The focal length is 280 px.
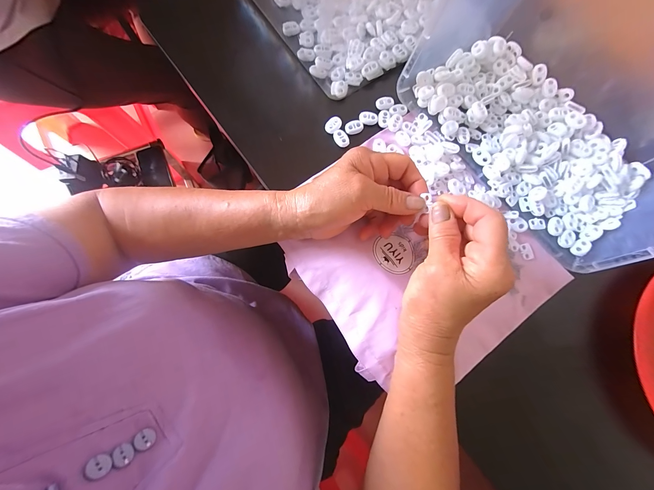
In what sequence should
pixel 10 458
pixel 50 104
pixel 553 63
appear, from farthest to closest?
pixel 50 104 → pixel 553 63 → pixel 10 458

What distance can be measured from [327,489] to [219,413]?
46.8cm

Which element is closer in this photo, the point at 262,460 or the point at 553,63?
the point at 262,460

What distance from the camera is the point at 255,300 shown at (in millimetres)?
454

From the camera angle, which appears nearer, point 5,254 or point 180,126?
point 5,254

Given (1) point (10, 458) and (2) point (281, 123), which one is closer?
(1) point (10, 458)

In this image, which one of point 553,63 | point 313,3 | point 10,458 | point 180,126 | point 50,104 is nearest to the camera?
point 10,458

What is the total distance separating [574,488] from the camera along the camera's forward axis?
26.3 centimetres

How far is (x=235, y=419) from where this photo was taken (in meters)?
0.221

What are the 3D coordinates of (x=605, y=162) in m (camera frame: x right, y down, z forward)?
(0.314, -0.093, 0.311)

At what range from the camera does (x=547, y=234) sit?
1.005 ft

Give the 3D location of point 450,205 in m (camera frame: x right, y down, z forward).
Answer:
(0.102, -0.033, 0.228)

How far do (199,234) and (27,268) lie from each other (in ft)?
0.407

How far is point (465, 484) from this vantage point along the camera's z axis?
1039mm

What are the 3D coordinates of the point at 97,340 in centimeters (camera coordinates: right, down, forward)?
(-15.7, 6.6, 18.9)

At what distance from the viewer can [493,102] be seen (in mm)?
341

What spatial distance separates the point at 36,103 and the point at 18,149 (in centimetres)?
19.6

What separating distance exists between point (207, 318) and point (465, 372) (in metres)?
0.267

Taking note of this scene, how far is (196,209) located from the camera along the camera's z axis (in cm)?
27.2

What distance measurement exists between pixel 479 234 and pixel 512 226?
0.141 m

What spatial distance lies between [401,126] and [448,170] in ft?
0.255

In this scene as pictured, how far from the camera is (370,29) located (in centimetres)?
35.7

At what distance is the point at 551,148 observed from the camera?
31.4 cm
